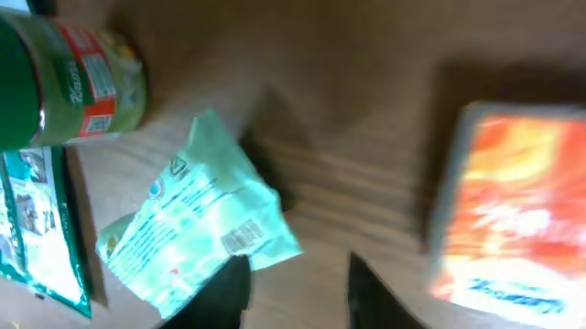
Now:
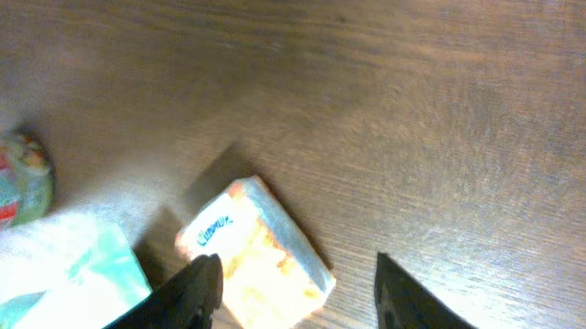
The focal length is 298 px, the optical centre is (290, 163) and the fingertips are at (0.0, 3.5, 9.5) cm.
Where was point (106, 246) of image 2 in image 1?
[205, 129]
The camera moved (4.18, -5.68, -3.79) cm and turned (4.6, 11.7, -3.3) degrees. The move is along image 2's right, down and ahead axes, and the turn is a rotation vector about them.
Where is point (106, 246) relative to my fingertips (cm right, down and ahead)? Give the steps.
Match in image 1: (205, 129)
Lens distortion: small
Without the rotation = (205, 129) rotated by (-4.6, -11.7, 3.3) degrees = (137, 144)
Disparity in y = 144 - 246 = -102 px
Pixels from centre = 144 - 163 = -19 px
Depth = (focal length · move down - pixels from centre · move ahead) / disparity = (298 · (-5.68) - (-19) · (-3.79)) / (-102) = (-1692.64 - 72.01) / (-102) = -1764.65 / (-102) = 17.3 cm
Right of the camera = (x - centre x) · depth / focal length = (106 - 290) · 17.3 / 298 = -10.7 cm
Down from the camera = (y - centre y) · depth / focal length = (246 - 163) · 17.3 / 298 = 4.8 cm
Offset = (right, down, depth) - fingertips = (-10.7, 4.8, 17.3) - (0.0, 3.5, 9.5) = (-10.7, 1.3, 7.8) cm
Between the fingers? no
